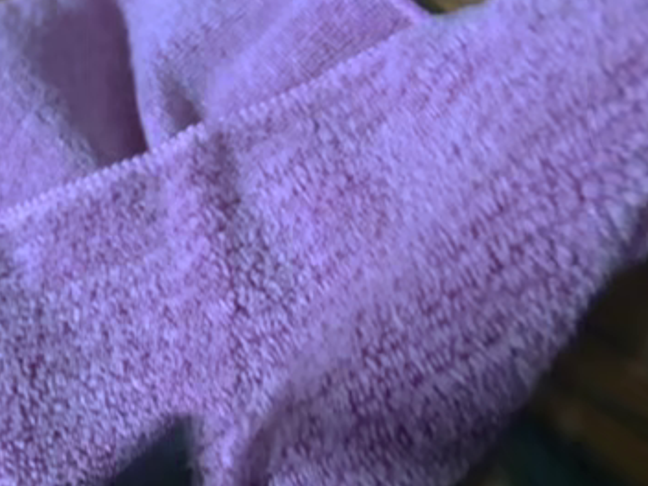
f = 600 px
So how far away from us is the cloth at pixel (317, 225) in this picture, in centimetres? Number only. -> 13.0
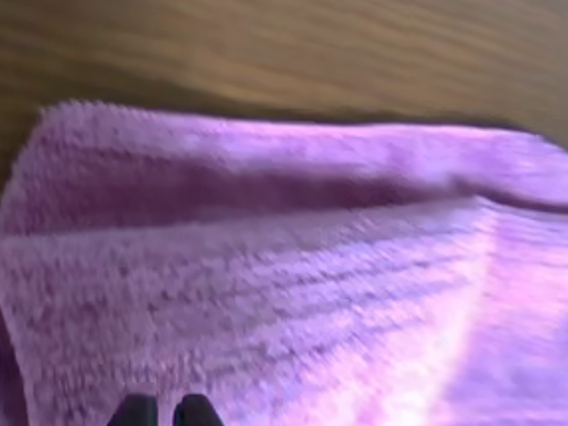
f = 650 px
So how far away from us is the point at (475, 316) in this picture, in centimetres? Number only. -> 24.8
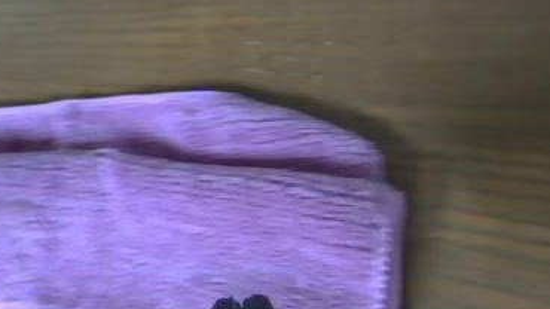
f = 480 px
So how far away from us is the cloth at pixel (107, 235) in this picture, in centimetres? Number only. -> 19.1
